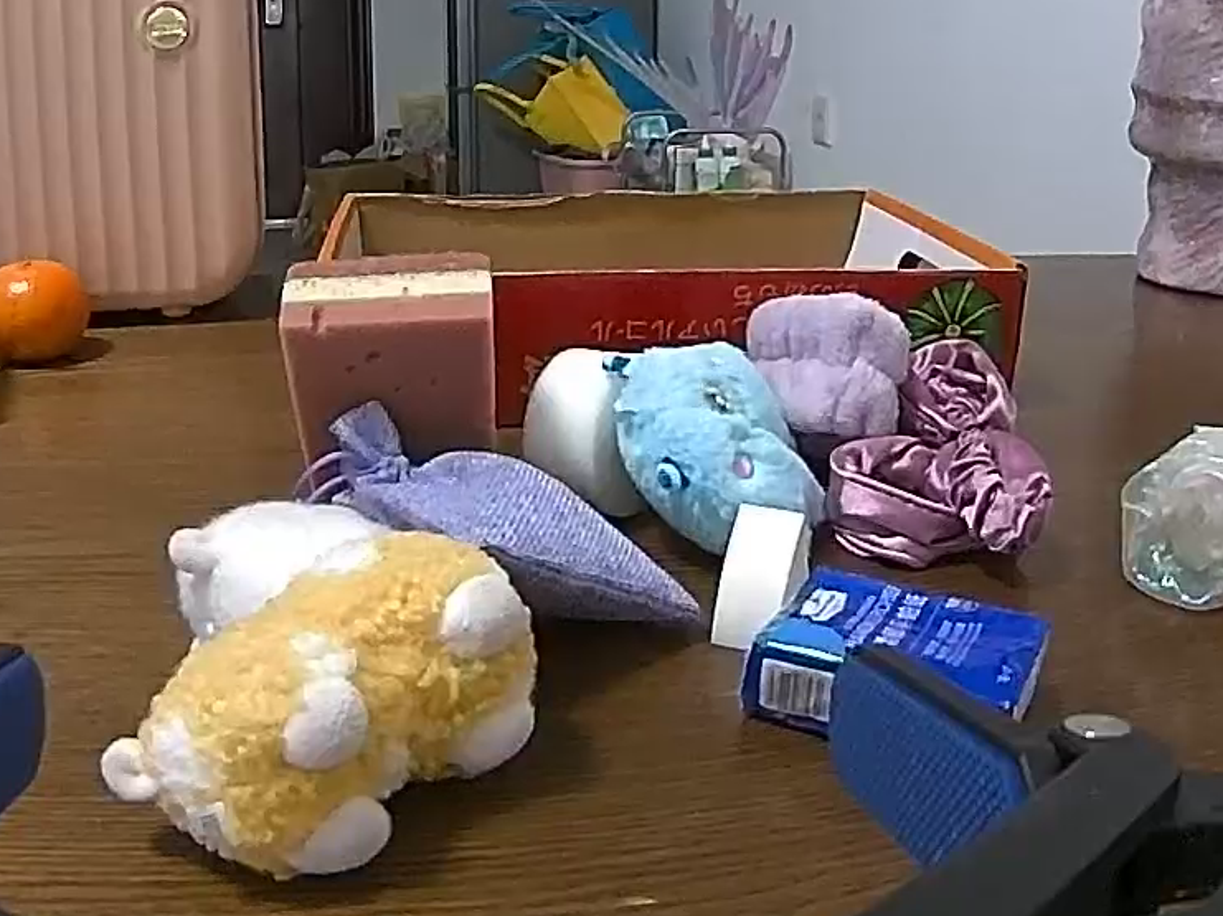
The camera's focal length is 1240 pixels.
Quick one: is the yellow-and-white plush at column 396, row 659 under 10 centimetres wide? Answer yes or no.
Yes
